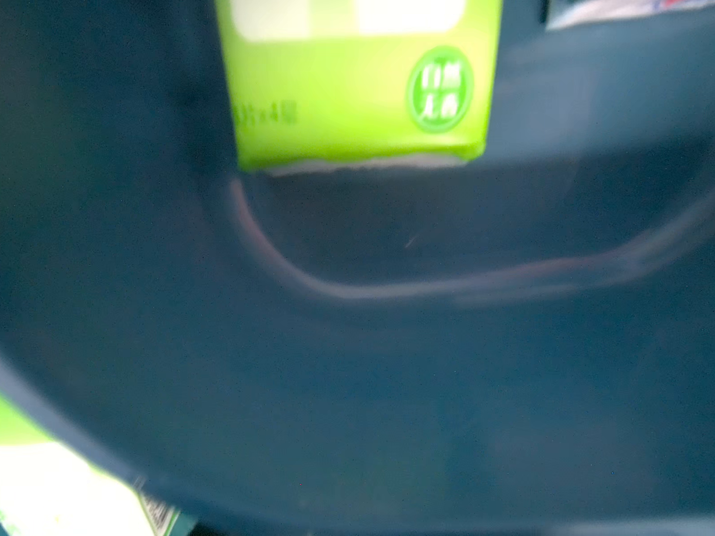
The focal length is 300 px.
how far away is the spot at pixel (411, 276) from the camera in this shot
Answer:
3.7 inches.
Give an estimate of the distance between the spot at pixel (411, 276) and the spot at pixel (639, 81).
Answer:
2.7 inches.
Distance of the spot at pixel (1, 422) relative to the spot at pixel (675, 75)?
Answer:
7.8 inches.
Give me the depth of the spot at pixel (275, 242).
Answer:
3.6 inches.
